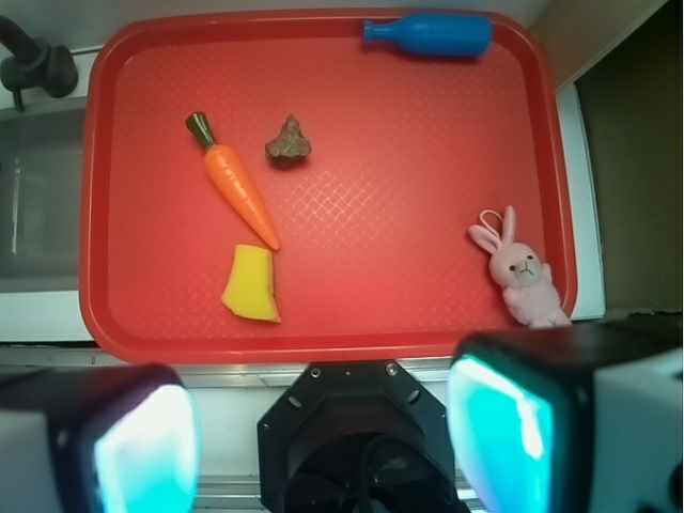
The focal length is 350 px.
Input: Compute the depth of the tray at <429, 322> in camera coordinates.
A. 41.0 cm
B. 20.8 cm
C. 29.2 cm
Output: C
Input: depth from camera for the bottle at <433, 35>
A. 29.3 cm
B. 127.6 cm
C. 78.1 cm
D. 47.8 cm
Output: A
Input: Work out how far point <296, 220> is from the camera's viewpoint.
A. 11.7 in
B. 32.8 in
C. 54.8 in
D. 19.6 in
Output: A
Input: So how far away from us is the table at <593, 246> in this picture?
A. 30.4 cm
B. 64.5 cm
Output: A
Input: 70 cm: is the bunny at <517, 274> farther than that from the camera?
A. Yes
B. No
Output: B
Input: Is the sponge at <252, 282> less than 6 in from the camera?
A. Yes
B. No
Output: B
